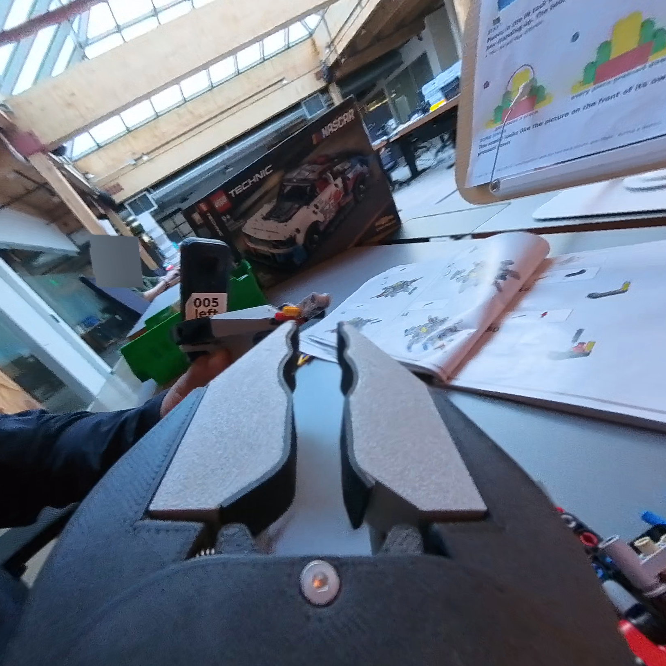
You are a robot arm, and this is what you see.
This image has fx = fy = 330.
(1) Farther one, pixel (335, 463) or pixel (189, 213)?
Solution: pixel (189, 213)
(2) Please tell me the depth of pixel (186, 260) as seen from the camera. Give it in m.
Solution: 0.299
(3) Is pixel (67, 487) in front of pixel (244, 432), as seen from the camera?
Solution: No
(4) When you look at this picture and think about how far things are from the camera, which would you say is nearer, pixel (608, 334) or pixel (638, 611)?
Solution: pixel (638, 611)
